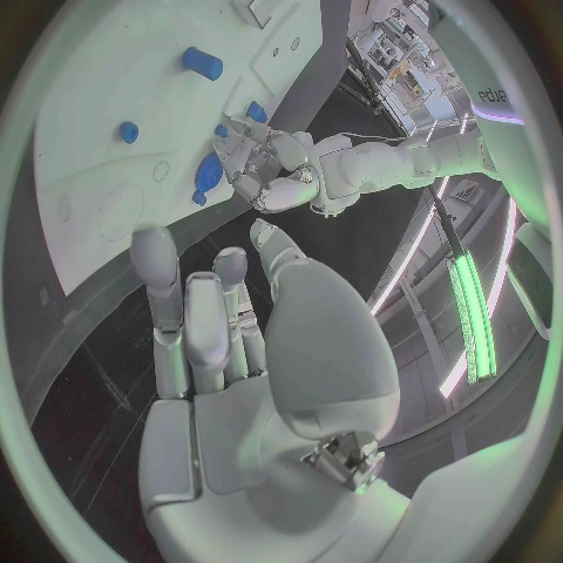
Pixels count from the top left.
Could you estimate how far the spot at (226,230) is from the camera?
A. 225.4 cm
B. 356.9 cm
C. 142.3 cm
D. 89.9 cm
D. 89.9 cm
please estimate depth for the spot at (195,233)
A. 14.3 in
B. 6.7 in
A. 14.3 in
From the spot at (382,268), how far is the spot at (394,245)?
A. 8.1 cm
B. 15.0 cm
B. 15.0 cm
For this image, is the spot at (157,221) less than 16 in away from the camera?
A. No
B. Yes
B. Yes
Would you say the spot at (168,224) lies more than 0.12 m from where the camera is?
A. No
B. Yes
B. Yes
